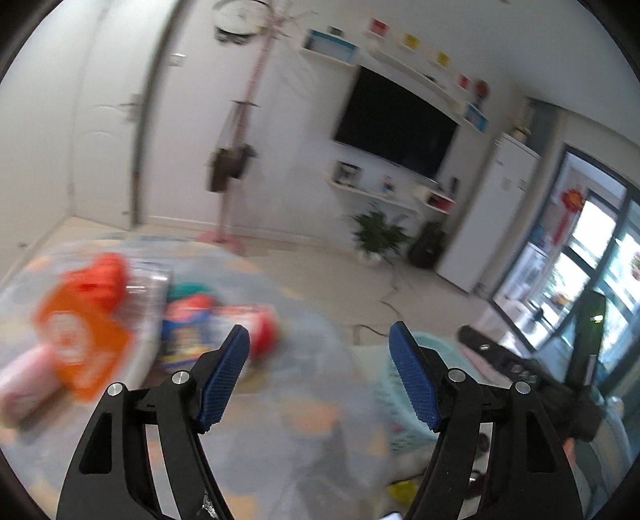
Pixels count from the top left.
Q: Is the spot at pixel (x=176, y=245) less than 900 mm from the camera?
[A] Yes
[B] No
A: A
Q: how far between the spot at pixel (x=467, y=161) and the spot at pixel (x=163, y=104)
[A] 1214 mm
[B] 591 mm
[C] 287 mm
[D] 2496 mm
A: D
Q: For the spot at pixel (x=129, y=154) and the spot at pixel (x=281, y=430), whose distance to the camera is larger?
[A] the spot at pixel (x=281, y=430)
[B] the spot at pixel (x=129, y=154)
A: B
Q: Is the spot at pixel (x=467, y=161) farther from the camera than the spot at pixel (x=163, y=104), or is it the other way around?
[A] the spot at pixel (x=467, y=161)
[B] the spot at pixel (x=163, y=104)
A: A
